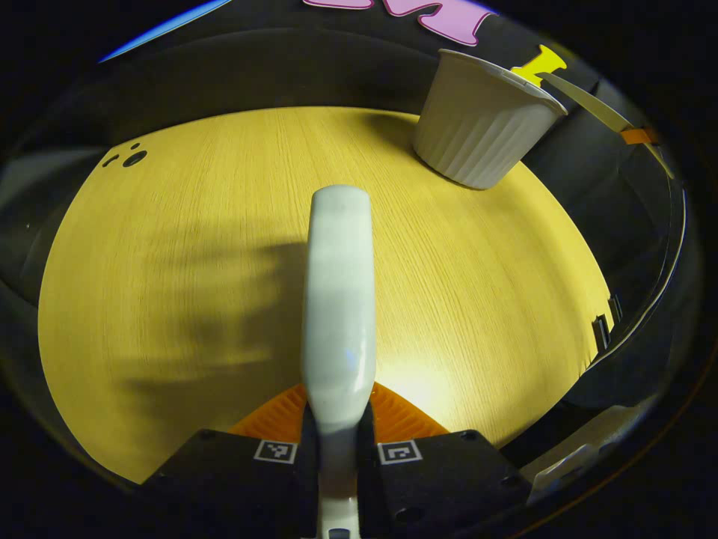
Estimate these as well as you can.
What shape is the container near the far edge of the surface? A tapered round cup, wider at the top
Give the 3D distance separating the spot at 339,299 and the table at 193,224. around 189 mm
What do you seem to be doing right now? I seem to be holding a long white object above a table, perhaps to put it in the white container.
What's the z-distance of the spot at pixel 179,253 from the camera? around 174 mm
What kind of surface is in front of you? A light, yellowish wood-grain tabletop
